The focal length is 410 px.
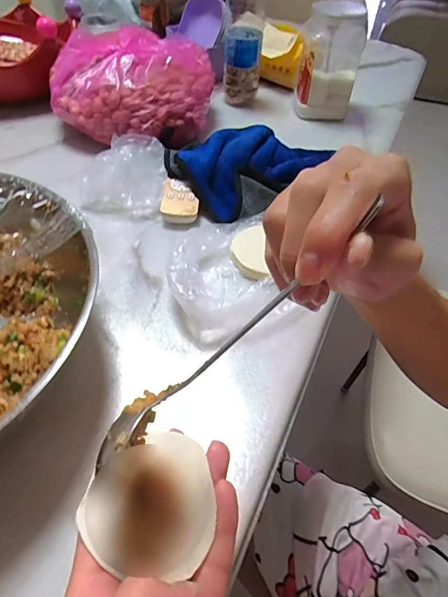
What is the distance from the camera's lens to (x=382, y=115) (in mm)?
735

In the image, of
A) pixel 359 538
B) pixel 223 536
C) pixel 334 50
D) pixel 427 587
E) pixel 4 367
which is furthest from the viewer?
pixel 334 50

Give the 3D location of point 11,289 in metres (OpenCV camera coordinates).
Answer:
(-0.203, -0.009, 0.392)

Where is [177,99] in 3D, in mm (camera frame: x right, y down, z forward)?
(-65, -279, 575)

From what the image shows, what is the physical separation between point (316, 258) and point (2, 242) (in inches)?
14.39

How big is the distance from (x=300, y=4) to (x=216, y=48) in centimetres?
59.8

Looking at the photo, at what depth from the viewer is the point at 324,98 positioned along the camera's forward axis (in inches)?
26.48

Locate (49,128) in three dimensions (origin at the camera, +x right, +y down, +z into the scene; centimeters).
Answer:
(-26.5, -25.9, 62.4)

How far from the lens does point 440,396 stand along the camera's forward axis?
0.388m

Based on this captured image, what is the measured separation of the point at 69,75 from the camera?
0.584 meters

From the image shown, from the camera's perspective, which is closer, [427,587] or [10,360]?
[10,360]

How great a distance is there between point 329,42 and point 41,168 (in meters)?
0.475

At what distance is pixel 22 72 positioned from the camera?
63.5 cm

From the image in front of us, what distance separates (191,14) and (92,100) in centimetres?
35.4

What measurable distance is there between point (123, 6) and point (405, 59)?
64.6cm

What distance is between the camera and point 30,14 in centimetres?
74.3

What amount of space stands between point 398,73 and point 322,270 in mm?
990

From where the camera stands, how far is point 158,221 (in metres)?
0.506

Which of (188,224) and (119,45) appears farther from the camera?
(119,45)

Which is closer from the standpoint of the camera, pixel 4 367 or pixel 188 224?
pixel 4 367

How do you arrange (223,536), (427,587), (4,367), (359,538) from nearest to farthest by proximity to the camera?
(223,536)
(4,367)
(427,587)
(359,538)

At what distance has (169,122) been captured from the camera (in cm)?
58.0

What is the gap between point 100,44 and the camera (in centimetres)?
58.1
